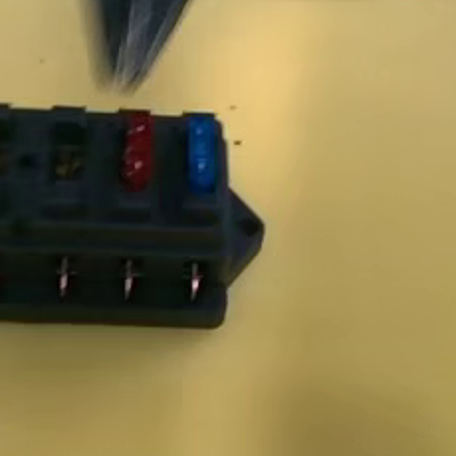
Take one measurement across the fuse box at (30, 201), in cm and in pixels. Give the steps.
True span ≈ 4.8 cm
Edges: (27, 319), (34, 109)
Span in pixels = √((34 - 27)² + (319 - 109)²) = 210 px
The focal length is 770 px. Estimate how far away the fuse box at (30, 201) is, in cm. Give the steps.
Depth = focal length · true span / span in pixels = 770 · 4.8 / 210 = 17.6 cm
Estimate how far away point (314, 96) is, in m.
0.222
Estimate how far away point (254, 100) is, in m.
0.218
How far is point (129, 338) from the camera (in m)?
0.185
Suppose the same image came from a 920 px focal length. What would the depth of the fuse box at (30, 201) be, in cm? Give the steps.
Depth = focal length · true span / span in pixels = 920 · 4.8 / 210 = 21.0 cm
